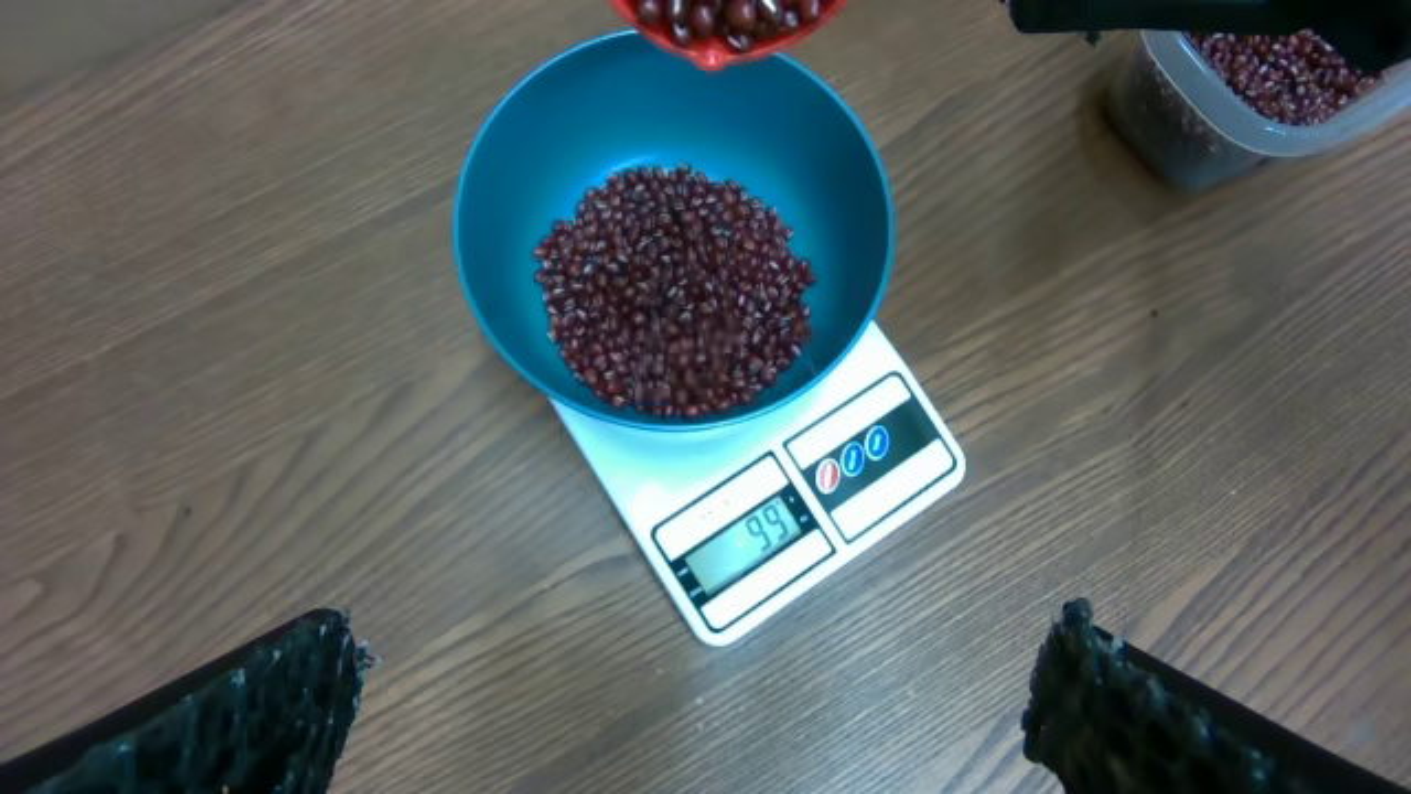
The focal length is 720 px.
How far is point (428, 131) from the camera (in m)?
0.392
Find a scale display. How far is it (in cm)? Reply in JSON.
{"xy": [766, 530], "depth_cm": 32.9}
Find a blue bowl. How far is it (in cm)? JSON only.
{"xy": [620, 109], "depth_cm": 31.8}
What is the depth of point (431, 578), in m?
0.332
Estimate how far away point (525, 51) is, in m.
0.408
